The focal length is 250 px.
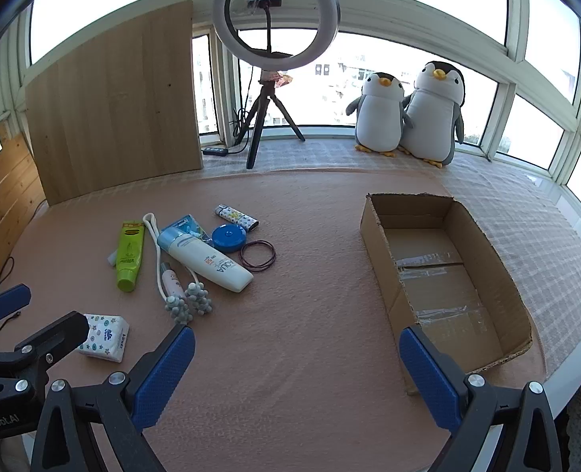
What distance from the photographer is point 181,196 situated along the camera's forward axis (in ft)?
1.450

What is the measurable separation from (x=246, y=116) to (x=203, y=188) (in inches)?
8.31

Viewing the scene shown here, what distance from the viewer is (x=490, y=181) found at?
0.544 m

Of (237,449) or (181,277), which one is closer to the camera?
(237,449)

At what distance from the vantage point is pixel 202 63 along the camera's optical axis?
472mm

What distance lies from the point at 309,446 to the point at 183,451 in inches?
4.91

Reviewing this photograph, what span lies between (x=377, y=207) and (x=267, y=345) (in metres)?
0.240

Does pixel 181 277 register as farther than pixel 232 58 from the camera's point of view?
No

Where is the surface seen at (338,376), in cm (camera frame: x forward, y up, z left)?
(21.6, -14.1, -4.8)

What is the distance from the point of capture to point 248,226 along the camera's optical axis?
0.361 meters

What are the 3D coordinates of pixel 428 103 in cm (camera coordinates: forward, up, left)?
(48.0, 34.0, -34.0)

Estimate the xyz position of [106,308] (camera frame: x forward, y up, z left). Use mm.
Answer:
(265, -95, 261)

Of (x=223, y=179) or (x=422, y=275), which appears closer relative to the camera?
(x=422, y=275)

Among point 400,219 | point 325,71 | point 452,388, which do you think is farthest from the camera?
point 325,71

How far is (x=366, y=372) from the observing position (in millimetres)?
218

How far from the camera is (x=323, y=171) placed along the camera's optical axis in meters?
0.497

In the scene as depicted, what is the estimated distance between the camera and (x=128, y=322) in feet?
0.831

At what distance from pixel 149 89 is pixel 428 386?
2.002 ft

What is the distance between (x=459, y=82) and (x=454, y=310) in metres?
0.551

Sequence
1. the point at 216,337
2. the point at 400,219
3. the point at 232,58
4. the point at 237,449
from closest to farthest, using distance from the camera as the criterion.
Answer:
the point at 237,449 → the point at 216,337 → the point at 400,219 → the point at 232,58

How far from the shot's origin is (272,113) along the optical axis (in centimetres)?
61.1

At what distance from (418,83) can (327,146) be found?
1.022 ft

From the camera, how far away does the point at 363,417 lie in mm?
183
